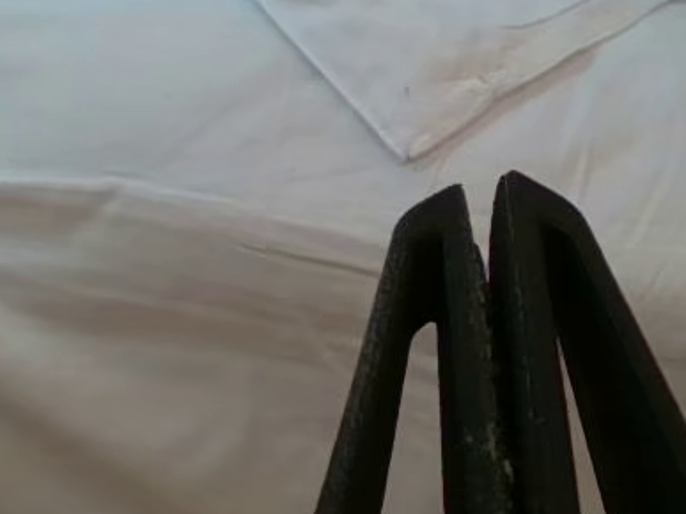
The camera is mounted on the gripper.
Q: Compute the depth of the spot at pixel x=429, y=109 in camera coordinates.
[A] 69.8 centimetres
[B] 43.7 centimetres
A: B
Q: Tell me how far into the scene the spot at pixel x=84, y=396 sits, measured from the camera.
[A] 22.9 centimetres
[B] 47.2 centimetres
[C] 11.1 centimetres
A: B
Q: What's the 3D distance the spot at pixel x=681, y=334 to the spot at pixel x=429, y=109?
[A] 12.4 centimetres
[B] 24.2 centimetres
A: A
Q: Say the depth of the spot at pixel x=619, y=54.
[A] 46.0 centimetres
[B] 87.6 centimetres
A: A
Q: How far is the spot at pixel x=646, y=61 from me, looking through this camera?
[A] 45.8 centimetres
[B] 72.1 centimetres
A: A
Q: How far from the camera would you say the spot at pixel x=631, y=126 is?
[A] 77.1 centimetres
[B] 43.8 centimetres
A: B
